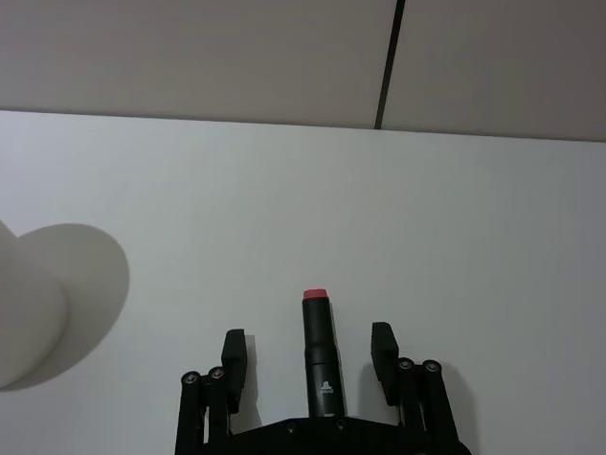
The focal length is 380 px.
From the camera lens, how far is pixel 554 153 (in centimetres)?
25.3

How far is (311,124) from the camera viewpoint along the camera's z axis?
0.273 meters

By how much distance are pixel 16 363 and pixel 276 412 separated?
118 millimetres

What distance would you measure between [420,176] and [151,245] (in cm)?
17.3

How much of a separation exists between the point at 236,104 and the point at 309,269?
0.439 ft

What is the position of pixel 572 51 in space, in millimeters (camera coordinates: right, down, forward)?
(148, -97, 206)

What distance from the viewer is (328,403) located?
15.6 cm

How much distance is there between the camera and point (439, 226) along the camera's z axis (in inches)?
8.94

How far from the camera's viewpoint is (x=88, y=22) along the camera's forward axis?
0.743 feet

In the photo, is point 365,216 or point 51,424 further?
point 365,216

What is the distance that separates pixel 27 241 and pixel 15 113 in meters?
0.133

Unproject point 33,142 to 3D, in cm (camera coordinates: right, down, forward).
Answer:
(-19.7, -6.2, 27.1)

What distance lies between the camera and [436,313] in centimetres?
19.8

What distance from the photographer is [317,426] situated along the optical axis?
113mm

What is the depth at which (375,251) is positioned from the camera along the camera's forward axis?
8.57 inches

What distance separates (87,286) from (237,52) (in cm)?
16.3

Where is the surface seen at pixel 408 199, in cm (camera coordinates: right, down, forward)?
(6.6, -1.7, 23.7)

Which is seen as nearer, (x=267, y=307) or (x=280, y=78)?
(x=267, y=307)

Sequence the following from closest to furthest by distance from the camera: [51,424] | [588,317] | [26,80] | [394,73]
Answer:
[51,424] < [588,317] < [394,73] < [26,80]

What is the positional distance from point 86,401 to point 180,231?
100 millimetres

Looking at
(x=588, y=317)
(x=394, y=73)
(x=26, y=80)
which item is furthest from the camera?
(x=26, y=80)

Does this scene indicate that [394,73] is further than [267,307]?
Yes

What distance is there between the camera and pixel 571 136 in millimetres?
254
